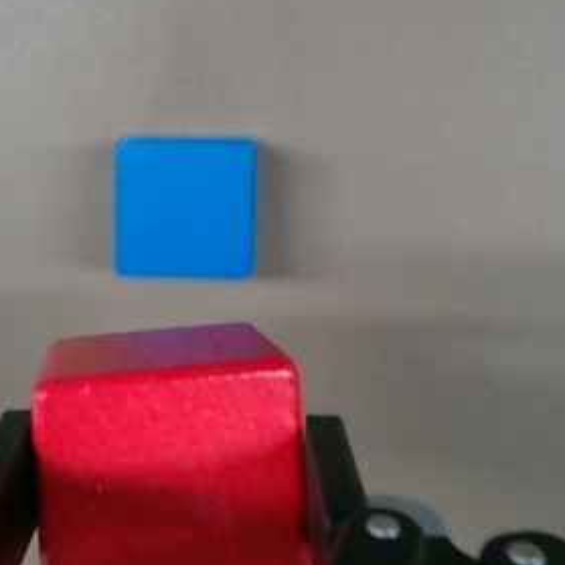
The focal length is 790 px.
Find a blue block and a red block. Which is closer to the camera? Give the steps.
Blue block: pixel (183, 209), depth ≈ 25.8 cm
Red block: pixel (169, 505), depth ≈ 14.7 cm
Comparison: 14.7 < 25.8
Closer to the camera: red block
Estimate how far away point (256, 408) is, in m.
0.150
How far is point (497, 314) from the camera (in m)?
0.319
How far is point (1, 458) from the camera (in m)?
0.137
